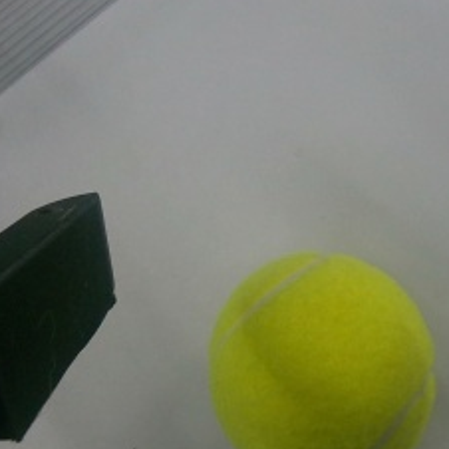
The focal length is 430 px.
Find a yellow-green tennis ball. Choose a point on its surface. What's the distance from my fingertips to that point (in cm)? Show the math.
Where the fingertips would meet: pixel (321, 249), depth ≈ 11.2 cm
Yellow-green tennis ball: pixel (320, 350), depth ≈ 10.1 cm
Forward = object depth - fingertip depth = 10.1 - 11.2 = -1.1 cm
Right of the fingertips ≈ -0.1 cm
Down from the fingertips ≈ 2.3 cm
Total distance = √(forward² + right² + down²) = √((-1.1)² + (-0.1)² + 2.3²) = 2.6 cm
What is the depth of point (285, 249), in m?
0.183
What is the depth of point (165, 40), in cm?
25.2
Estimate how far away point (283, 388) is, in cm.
10.0
